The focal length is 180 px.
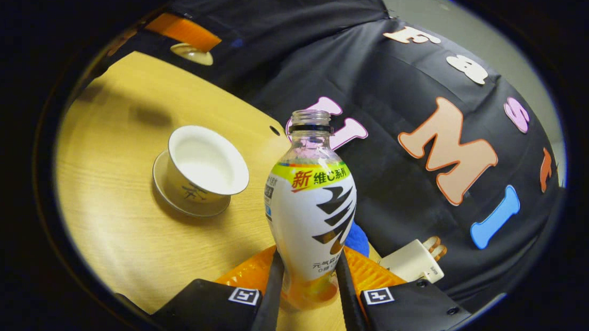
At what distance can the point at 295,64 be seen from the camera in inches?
30.83

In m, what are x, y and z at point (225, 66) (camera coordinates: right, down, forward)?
(-0.360, -0.559, 0.667)

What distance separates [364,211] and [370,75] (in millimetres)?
702

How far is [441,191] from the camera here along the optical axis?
42.9 cm

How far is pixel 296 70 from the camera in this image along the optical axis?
0.790m

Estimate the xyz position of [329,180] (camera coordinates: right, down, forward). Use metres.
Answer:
(0.018, 0.009, 0.089)

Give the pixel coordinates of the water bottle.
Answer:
(311, 211)

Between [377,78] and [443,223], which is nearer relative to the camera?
[443,223]

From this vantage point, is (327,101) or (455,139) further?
(327,101)

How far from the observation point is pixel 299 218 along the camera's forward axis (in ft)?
0.283

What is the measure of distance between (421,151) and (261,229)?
60.4cm

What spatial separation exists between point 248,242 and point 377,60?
978mm

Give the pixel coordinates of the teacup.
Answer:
[205, 168]

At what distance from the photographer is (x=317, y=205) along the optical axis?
0.085 metres

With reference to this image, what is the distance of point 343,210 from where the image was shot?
0.089m

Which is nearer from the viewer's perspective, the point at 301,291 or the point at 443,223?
the point at 301,291

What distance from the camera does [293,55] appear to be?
76.5 cm

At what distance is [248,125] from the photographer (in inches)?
20.72

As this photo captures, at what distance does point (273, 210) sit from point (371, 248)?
0.558 metres
